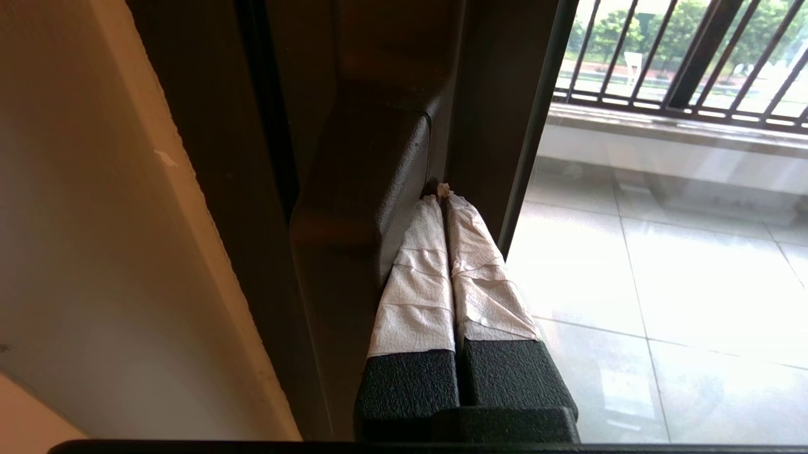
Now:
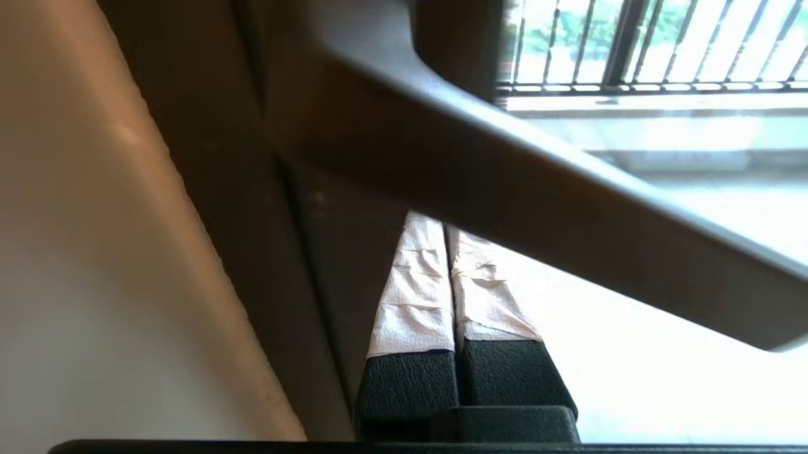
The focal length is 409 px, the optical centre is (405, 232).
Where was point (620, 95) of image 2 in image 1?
[680, 117]
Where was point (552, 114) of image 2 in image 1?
[604, 122]
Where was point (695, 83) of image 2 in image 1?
[766, 115]
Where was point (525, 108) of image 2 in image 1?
[576, 116]
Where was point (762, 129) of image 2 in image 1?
out of view
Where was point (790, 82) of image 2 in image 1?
out of view
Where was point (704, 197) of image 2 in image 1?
[742, 240]
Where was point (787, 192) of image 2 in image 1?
out of view
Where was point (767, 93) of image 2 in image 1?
out of view
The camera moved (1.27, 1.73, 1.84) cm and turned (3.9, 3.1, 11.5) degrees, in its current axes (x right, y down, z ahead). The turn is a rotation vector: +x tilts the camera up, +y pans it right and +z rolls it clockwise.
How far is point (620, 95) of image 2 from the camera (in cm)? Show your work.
In image 1: (680, 117)
Lens distortion: small
Corrected for the turn = (680, 117) rotated by (-3.9, -3.1, -11.5) degrees = (620, 102)
Disparity in y = 102 - 95 = 7 px, too small to triangulate
Depth ≈ 176.1 cm
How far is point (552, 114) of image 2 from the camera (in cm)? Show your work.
In image 1: (604, 122)
Lens distortion: small
Corrected for the turn = (604, 122) rotated by (-3.9, -3.1, -11.5) degrees = (552, 120)
Disparity in y = 120 - 114 = 6 px, too small to triangulate
Depth ≈ 173.3 cm
